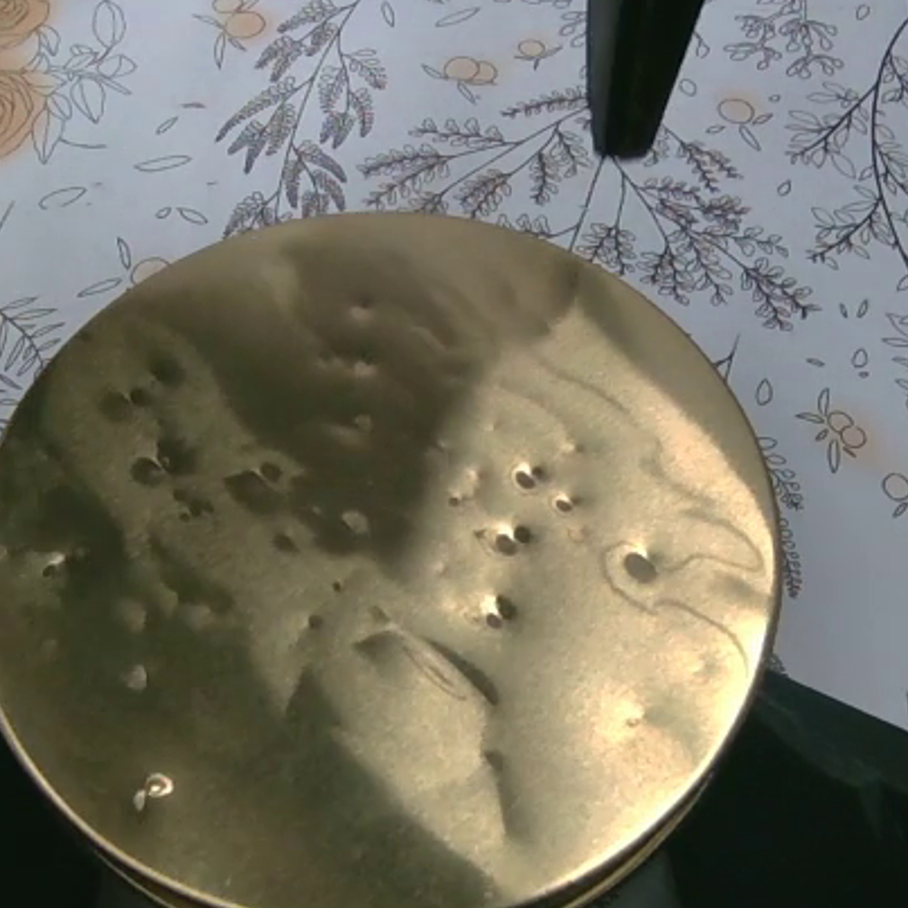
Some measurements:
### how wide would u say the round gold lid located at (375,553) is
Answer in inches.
I'd put it at 3.1 inches.

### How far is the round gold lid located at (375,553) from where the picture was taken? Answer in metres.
0.086 metres.

